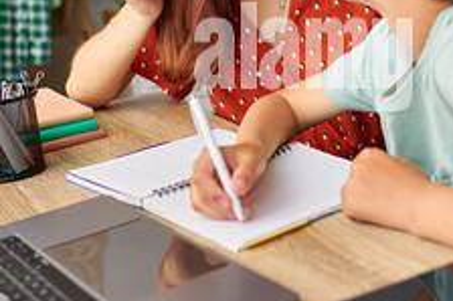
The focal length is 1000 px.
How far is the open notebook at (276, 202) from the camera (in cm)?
114.3
